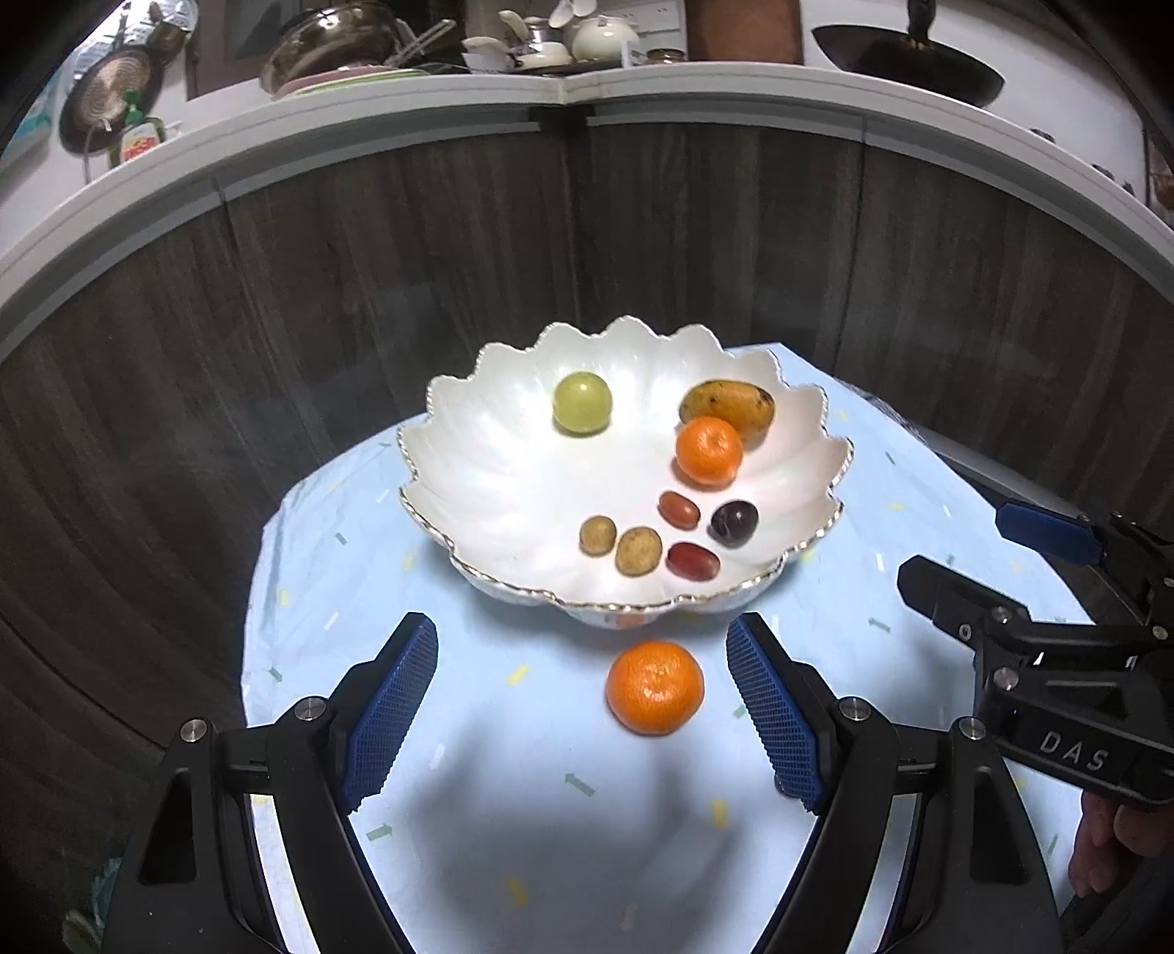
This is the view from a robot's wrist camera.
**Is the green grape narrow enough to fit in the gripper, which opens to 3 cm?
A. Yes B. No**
B

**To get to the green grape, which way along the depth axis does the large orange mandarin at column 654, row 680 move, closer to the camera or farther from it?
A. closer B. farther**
B

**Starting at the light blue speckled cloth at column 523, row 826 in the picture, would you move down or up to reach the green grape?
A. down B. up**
B

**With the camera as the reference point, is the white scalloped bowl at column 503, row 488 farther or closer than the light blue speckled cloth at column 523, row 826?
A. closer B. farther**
B

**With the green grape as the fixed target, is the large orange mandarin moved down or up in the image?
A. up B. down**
A

